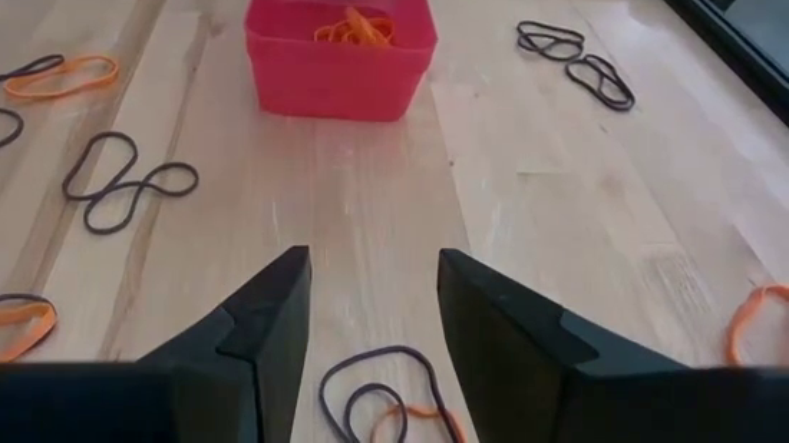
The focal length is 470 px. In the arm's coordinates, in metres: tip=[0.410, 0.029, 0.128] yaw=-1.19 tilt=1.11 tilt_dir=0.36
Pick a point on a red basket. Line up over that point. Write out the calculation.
Red basket: pixel (337, 56)
Spot straight below the gripper: (345, 434)
Offset right in the picture ≈ -0.007 m
Offset up in the picture ≈ 0.204 m
Picture right, in the arm's axes = (cos(yaw), sin(yaw)) = (cos(-1.19), sin(-1.19)) = (0.372, -0.928)
Picture up, in the arm's axes = (-sin(yaw), cos(yaw)) = (0.928, 0.372)
Move = offset right · picture right + offset up · picture up = -0.007 · (0.372, -0.928) + 0.204 · (0.928, 0.372) = (0.187, 0.082) m
New position = tip + move = (0.410, 0.029) + (0.187, 0.082) = (0.597, 0.111) m
Distance to move = √(0.187² + 0.082²) = 0.204 m
Lined up before the move (within 0.02 m)? 0.204 ≥ 0.02, so no
